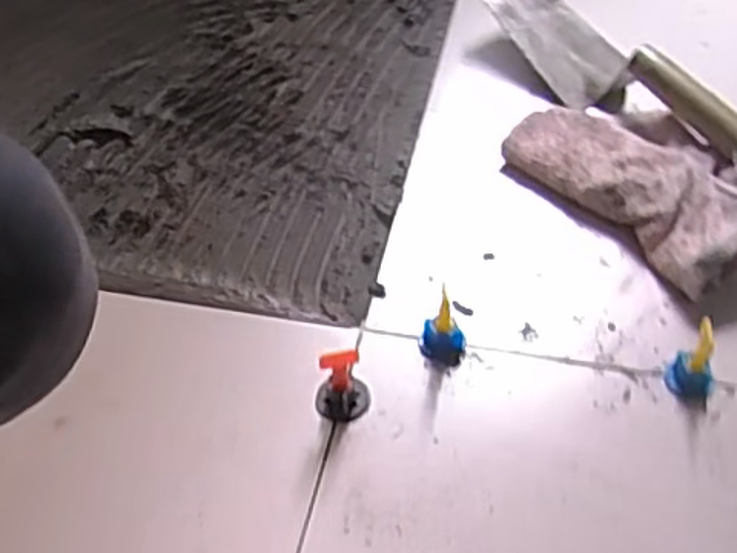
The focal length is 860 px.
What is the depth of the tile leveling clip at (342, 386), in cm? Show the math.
Opposite edges: (343, 349), (343, 424)
Real size ≈ 4.9 cm
Size in pixels = 424 − 349 = 75 px
Depth = focal length × real size ÷ size in pixels = 860 × 4.9 ÷ 75 = 56.2 cm
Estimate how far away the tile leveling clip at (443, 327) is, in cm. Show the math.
Opposite edges: (444, 286), (450, 368)
Real size ≈ 5.7 cm
Size in pixels = √((450 − 444)² + (368 − 286)²) = 82 px
Depth = focal length × real size ÷ size in pixels = 860 × 5.7 ÷ 82 = 59.8 cm
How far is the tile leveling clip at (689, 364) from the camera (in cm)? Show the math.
Opposite edges: (703, 318), (702, 406)
Real size ≈ 5.9 cm
Size in pixels = √((703 − 702)² + (406 − 318)²) = 88 px
Depth = focal length × real size ÷ size in pixels = 860 × 5.9 ÷ 88 = 57.7 cm
